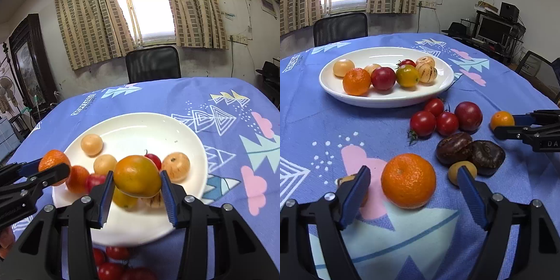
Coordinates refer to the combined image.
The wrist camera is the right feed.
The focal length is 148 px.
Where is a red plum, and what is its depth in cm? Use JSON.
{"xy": [468, 115], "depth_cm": 17.5}
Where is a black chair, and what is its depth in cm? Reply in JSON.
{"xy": [341, 27], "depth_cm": 79.8}
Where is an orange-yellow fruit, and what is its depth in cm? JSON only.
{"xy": [502, 120], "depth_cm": 17.8}
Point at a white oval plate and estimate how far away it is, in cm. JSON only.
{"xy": [387, 100], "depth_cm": 16.9}
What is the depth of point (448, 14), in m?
1.28
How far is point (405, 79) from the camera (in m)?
0.22
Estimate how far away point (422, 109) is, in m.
0.21
